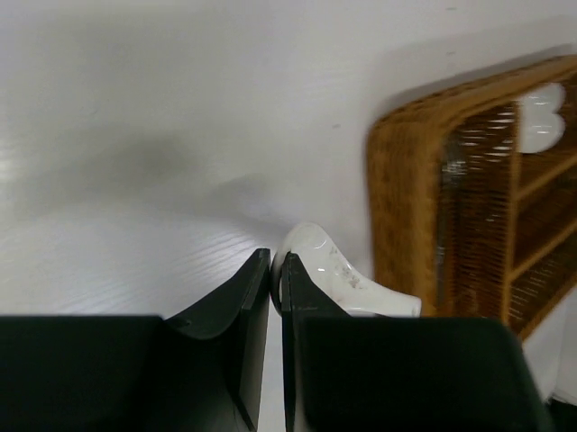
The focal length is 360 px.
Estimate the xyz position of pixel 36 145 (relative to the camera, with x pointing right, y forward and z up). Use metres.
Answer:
(-0.109, 0.151, 0.032)

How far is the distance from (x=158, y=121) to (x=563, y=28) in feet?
1.59

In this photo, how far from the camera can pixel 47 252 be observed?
163 millimetres

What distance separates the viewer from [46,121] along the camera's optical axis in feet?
0.50

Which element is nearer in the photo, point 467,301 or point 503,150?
point 503,150

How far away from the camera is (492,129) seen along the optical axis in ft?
0.96

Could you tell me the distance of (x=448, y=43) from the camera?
29.8 cm

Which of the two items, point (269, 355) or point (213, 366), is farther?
point (269, 355)

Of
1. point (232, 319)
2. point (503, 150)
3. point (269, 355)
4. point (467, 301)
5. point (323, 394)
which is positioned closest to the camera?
point (323, 394)

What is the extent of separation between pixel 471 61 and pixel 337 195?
0.19m

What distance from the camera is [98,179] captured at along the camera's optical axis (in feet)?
0.55

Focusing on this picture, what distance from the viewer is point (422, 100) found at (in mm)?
279

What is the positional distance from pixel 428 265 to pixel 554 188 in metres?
0.37

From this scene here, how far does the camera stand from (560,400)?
0.72 metres

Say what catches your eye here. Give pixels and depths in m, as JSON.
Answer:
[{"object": "tray", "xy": [401, 189], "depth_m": 0.244}, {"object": "spoon", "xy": [347, 281], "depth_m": 0.181}]

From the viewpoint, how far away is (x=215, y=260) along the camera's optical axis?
215 millimetres

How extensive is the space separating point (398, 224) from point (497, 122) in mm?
128

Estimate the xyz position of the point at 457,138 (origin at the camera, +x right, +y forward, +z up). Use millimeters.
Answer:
(152, 317, 73)
